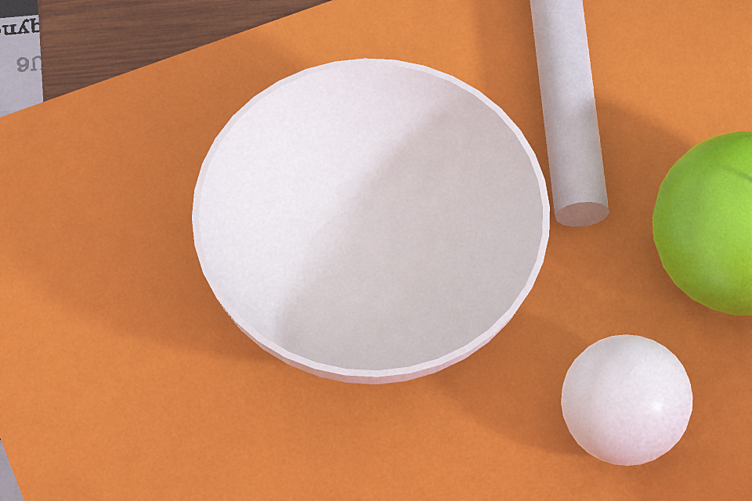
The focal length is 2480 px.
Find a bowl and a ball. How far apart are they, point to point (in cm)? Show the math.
Bowl: pixel (370, 220), depth ≈ 114.0 cm
Ball: pixel (627, 400), depth ≈ 104.6 cm
Offset in the image plane ≈ 13.3 cm
Depth offset = 114.0 - 104.6 = 9.4 cm
Straight-line distance = √(offset in the image plane² + depth offset²) = √(13.3² + 9.4²) = 16.3 cm
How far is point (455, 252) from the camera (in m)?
1.13
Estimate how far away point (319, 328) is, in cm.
111.4
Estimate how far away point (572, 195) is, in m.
1.12
